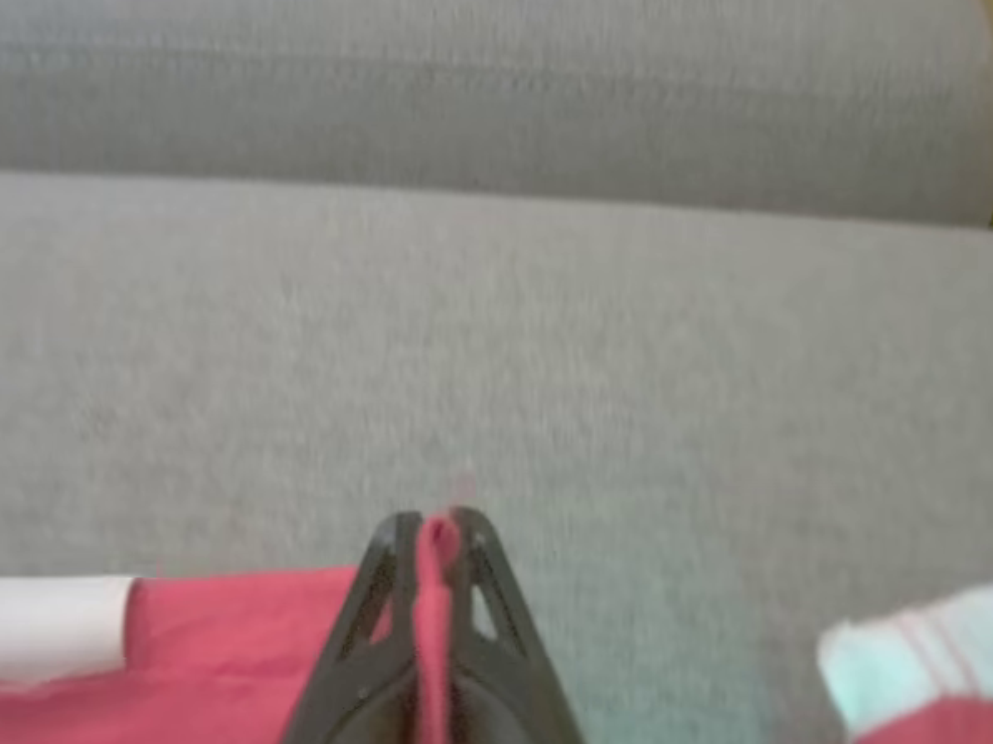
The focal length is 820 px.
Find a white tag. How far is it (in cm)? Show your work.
Pixel: (49, 631)
Endpoints: (10, 577), (11, 685)
Apparent size = sqrt((11 - 10)^2 + (685 - 577)^2) = 108 px
True size: about 1.8 cm
Depth = focal length * true size / apparent size = 820 * 1.8 / 108 = 13.7 cm
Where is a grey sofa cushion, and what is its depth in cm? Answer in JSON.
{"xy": [626, 2], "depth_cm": 33.3}
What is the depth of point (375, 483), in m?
0.167
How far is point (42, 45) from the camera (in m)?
0.334
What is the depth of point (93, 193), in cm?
24.0
